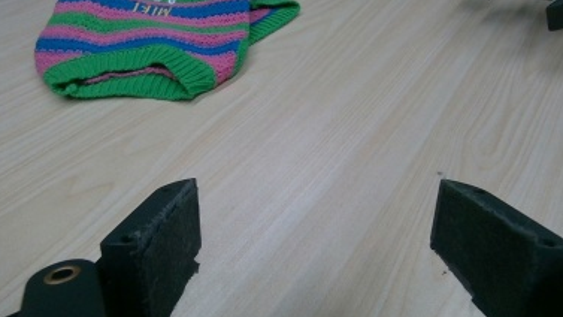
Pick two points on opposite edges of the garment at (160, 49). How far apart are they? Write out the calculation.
True span ≈ 15.7 cm
Opposite edges: (36, 49), (247, 49)
Span in pixels = 247 - 36 = 211 px
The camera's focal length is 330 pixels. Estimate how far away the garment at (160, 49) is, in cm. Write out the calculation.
Depth = focal length · true span / span in pixels = 330 · 15.7 / 211 = 24.6 cm
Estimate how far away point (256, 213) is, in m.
0.172
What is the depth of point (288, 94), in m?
0.234
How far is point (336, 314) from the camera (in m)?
0.140
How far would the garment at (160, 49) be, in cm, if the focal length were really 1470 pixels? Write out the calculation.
Depth = focal length · true span / span in pixels = 1470 · 15.7 / 211 = 109.4 cm
